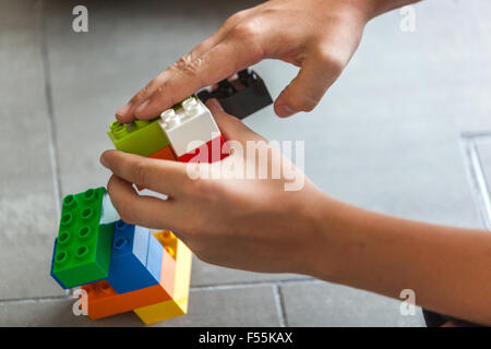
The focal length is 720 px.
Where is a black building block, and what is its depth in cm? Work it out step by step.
Location: (240, 94)
Opposite edges: (198, 96), (268, 93)
Size in the image = sqrt((268 - 198)^2 + (96 - 93)^2) = 70 px
True size: about 5.4 cm
Depth = focal length * true size / size in the image = 720 * 5.4 / 70 = 55.5 cm
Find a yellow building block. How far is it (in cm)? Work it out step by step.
Location: (178, 290)
Opposite edges: (159, 321), (186, 245)
Size in the image = sqrt((186 - 159)^2 + (321 - 245)^2) = 81 px
True size: about 5.3 cm
Depth = focal length * true size / size in the image = 720 * 5.3 / 81 = 47.1 cm
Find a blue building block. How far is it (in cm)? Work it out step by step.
Location: (134, 259)
Opposite edges: (133, 290), (135, 226)
Size in the image = sqrt((135 - 133)^2 + (290 - 226)^2) = 64 px
True size: about 4.0 cm
Depth = focal length * true size / size in the image = 720 * 4.0 / 64 = 45.0 cm
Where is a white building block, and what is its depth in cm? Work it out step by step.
Location: (188, 125)
Opposite edges: (165, 133), (212, 116)
Size in the image = sqrt((212 - 165)^2 + (133 - 116)^2) = 50 px
True size: about 2.8 cm
Depth = focal length * true size / size in the image = 720 * 2.8 / 50 = 40.3 cm
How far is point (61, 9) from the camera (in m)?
0.694
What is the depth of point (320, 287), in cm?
50.0
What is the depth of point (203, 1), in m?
0.693
